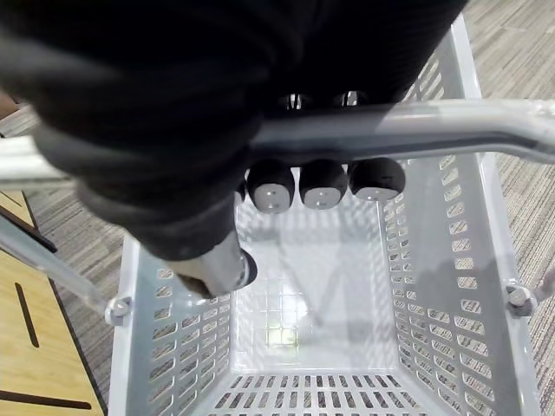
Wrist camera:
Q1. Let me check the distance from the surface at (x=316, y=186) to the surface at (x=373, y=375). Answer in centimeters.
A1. Approx. 30.0 centimeters.

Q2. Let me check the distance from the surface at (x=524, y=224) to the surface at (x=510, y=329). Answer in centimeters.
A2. Approx. 71.1 centimeters.

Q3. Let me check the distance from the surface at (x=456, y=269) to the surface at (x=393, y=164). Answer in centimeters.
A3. Approx. 15.2 centimeters.

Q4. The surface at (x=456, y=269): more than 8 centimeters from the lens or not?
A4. Yes.

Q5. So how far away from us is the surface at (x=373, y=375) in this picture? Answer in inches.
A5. Approx. 11.6 inches.

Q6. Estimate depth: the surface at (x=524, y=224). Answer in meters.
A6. Approx. 0.647 meters.

